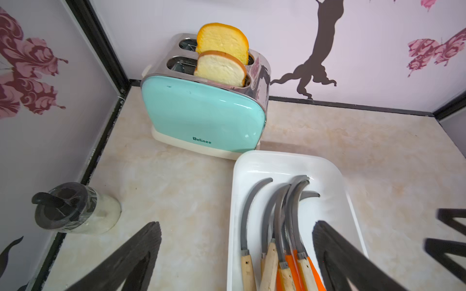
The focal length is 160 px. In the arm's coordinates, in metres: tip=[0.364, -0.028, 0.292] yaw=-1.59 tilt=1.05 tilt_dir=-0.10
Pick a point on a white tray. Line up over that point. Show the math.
White tray: at (258, 165)
Going straight down, the gripper lands at: (217, 246)
Error right in the image ≈ 0.087 m
Error up in the image ≈ 0.154 m
Image right, in the arm's axes = (cos(yaw), sin(yaw)) = (cos(-1.59), sin(-1.59)) = (-0.019, -1.000)
Image up, in the arm's axes = (-sin(yaw), cos(yaw)) = (1.000, -0.019)
Move = error right · image right + error up · image up = 0.087 · (-0.019, -1.000) + 0.154 · (1.000, -0.019) = (0.152, -0.090) m
Goal = tip + move = (0.364, -0.028) + (0.152, -0.090) = (0.516, -0.118) m
Length of the move = √(0.152² + (-0.090)²) = 0.177 m
Lined up before the move (within 0.02 m)? 0.177 ≥ 0.02, so no
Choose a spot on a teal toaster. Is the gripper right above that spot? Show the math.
Teal toaster: at (207, 116)
Going straight down, the gripper lands at: (217, 246)
Error right in the image ≈ -0.033 m
Error up in the image ≈ 0.186 m
Image right, in the arm's axes = (cos(yaw), sin(yaw)) = (cos(-1.59), sin(-1.59)) = (-0.019, -1.000)
Image up, in the arm's axes = (-sin(yaw), cos(yaw)) = (1.000, -0.019)
Move = error right · image right + error up · image up = -0.033 · (-0.019, -1.000) + 0.186 · (1.000, -0.019) = (0.187, 0.029) m
Goal = tip + move = (0.364, -0.028) + (0.187, 0.029) = (0.551, 0.001) m
Length of the move = √(0.187² + 0.029²) = 0.189 m
Lined up (within 0.02 m)? 0.189 ≥ 0.02, so no
